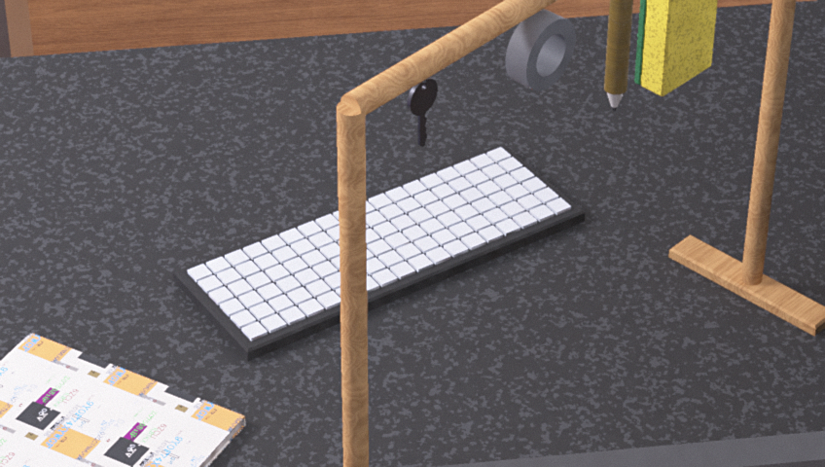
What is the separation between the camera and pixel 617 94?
1.777 meters

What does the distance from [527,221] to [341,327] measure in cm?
53.2

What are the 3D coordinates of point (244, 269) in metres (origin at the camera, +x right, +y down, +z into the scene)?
(-0.148, 0.031, 2.086)

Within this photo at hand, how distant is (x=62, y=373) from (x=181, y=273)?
0.519ft

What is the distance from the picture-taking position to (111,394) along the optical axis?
6.438 feet

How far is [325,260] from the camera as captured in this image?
6.881ft

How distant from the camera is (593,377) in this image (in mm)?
1999

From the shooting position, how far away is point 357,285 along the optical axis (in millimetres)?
1610

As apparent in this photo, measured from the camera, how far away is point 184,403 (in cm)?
195.4

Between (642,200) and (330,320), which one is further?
(642,200)

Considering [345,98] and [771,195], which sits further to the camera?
[771,195]

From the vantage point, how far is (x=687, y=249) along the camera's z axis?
211.8 cm

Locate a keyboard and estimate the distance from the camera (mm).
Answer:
[403,249], 2108 mm

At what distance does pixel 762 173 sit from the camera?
2.003m

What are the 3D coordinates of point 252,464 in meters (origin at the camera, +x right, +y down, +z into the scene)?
(-0.130, 0.187, 1.913)

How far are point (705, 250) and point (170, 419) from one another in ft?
1.687

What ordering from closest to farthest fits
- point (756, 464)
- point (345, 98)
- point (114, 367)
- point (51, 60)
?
1. point (756, 464)
2. point (345, 98)
3. point (114, 367)
4. point (51, 60)

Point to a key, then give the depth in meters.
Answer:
[421,104], 1.588 meters

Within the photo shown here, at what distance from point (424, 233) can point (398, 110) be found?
219 mm
